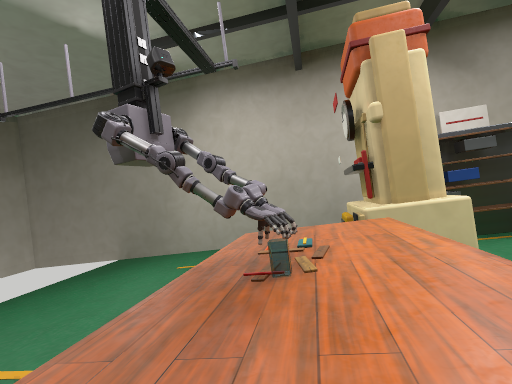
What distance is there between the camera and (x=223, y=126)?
23.502ft

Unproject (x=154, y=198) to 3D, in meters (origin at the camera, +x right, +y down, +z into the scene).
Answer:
(-2.621, 0.168, 7.530)

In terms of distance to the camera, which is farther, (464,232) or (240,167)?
(240,167)

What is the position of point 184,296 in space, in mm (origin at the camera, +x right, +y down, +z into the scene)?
(-239, 350, 976)

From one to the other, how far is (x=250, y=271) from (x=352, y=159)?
5926mm

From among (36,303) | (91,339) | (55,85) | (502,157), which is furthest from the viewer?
(55,85)

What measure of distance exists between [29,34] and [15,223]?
5.34 meters

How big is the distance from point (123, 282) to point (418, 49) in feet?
17.67

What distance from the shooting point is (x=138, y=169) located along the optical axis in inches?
299.68

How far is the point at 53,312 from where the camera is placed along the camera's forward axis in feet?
12.61

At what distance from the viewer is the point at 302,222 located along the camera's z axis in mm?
6812

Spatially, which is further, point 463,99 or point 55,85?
point 55,85

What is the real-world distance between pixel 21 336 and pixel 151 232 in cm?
444.9

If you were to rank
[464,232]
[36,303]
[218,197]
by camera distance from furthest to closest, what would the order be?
[36,303], [464,232], [218,197]

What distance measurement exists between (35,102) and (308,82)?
274.19 inches

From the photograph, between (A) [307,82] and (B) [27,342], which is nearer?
(B) [27,342]

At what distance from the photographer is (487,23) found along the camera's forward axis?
605.9cm

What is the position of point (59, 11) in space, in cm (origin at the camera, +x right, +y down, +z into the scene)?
(-299.1, -274.7, 443.8)

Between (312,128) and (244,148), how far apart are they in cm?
167.0

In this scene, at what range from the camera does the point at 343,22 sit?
5793 millimetres

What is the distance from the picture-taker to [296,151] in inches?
268.80

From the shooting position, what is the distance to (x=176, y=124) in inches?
291.34

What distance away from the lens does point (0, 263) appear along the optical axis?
7375 millimetres
